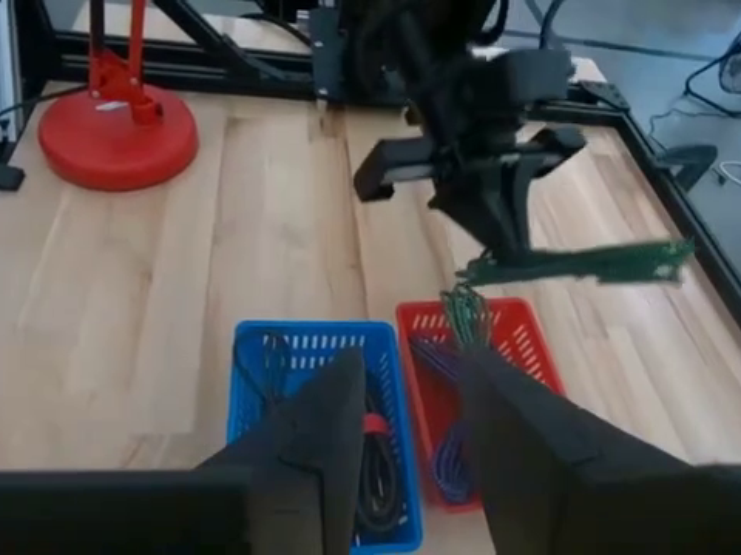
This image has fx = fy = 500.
- the red basket at pixel (x=516, y=338) ahead of fingertips along the gripper's pointing direction: 27 centimetres
- the blue basket at pixel (x=317, y=338) from gripper fingertips: 26 centimetres
- side offset from the gripper to the red basket at pixel (x=516, y=338): Right: 11 centimetres
